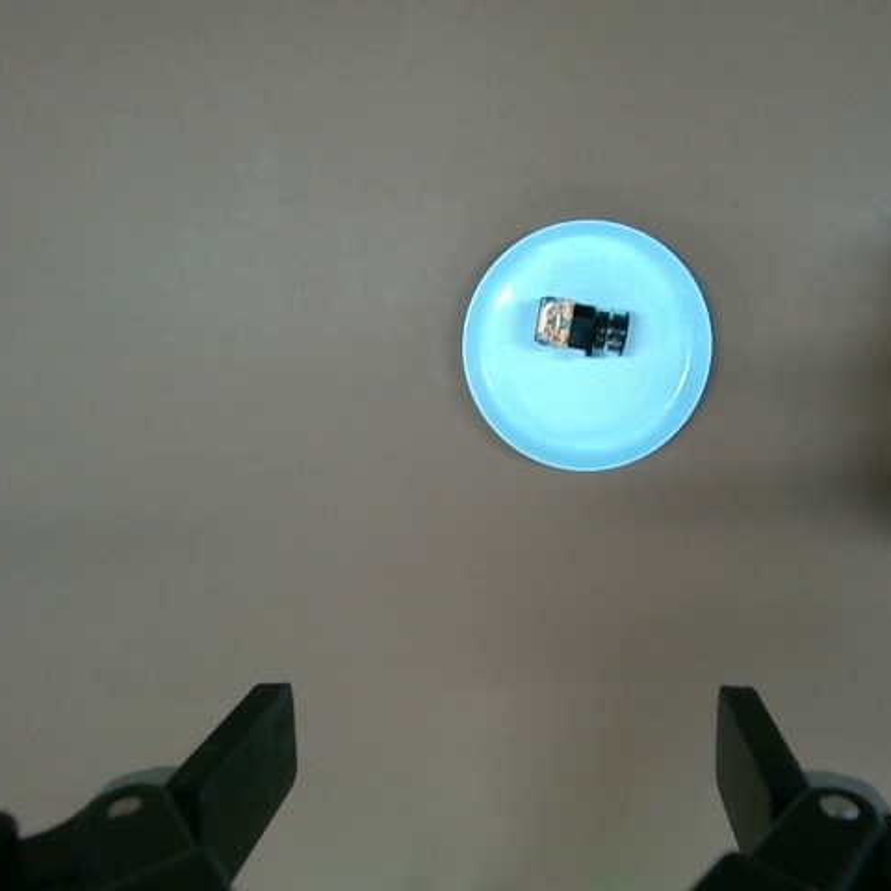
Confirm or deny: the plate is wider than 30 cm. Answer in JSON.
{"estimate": false}

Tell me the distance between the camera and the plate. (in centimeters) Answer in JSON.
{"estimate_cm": 56.0}

